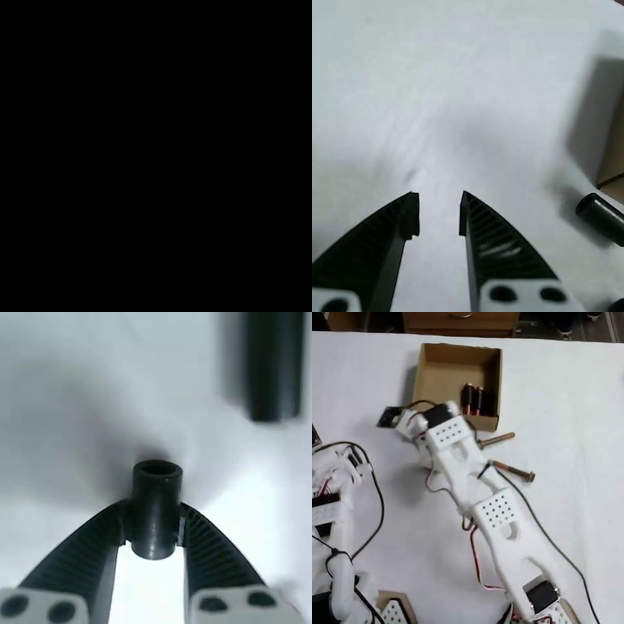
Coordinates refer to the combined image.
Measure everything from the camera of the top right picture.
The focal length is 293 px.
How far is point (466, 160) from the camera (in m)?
0.195
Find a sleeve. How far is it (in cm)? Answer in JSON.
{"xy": [607, 219], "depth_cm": 18.4}
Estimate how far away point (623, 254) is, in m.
0.190
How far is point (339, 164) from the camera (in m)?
0.176
